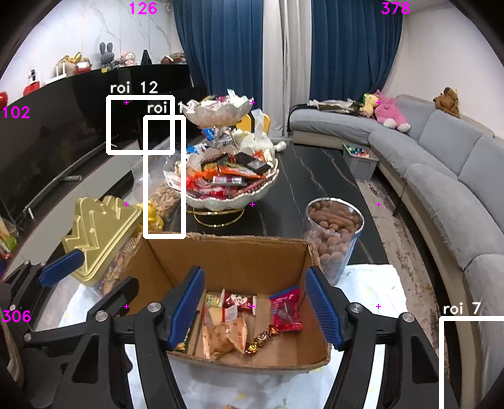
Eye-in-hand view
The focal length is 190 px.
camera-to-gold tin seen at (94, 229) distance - 10.3 inches
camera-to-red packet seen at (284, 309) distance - 10.2 inches
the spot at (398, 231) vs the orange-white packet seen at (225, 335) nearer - the orange-white packet seen at (225, 335)
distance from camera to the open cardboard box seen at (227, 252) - 9.8 inches
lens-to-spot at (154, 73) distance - 56.6 inches
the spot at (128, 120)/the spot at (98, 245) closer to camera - the spot at (98, 245)
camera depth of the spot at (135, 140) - 52.8 inches
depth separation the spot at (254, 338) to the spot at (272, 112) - 75.5 inches
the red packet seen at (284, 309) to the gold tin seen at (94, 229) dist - 13.9 inches
